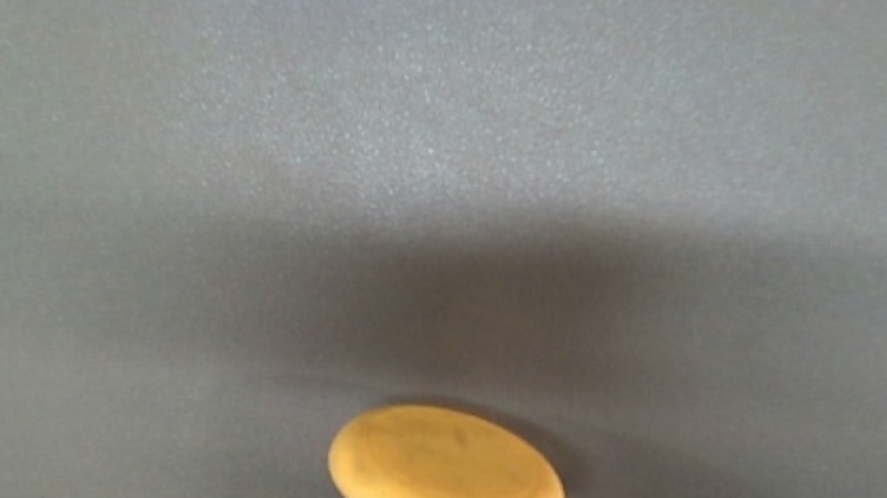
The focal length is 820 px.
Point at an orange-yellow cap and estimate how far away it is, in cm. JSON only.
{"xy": [445, 484], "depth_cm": 13.3}
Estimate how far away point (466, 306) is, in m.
0.158
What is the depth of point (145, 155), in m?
0.158
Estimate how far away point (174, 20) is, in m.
0.153
